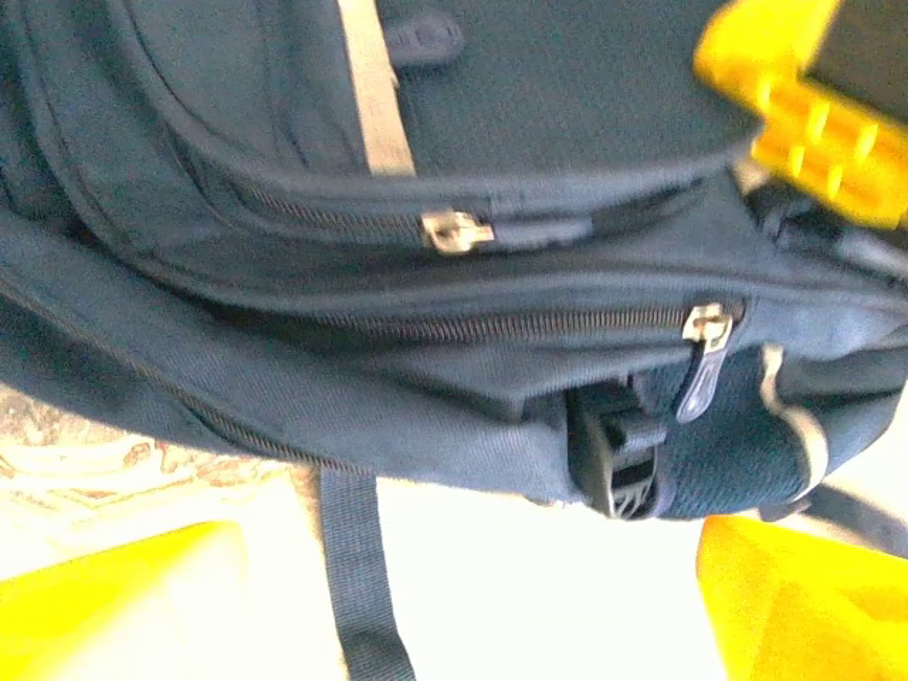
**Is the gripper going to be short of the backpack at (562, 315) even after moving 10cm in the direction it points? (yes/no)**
no

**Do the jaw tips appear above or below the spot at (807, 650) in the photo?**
above

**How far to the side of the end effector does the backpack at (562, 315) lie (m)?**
0.026m right

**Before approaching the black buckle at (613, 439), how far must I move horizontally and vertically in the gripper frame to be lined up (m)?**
0.043m right and 0.022m down

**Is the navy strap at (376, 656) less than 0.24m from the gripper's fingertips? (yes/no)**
yes

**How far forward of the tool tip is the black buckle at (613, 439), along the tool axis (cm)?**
approximately 6.1cm

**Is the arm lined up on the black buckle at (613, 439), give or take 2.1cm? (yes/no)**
no

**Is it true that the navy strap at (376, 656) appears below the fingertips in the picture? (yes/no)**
yes

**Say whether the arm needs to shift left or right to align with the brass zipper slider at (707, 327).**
right

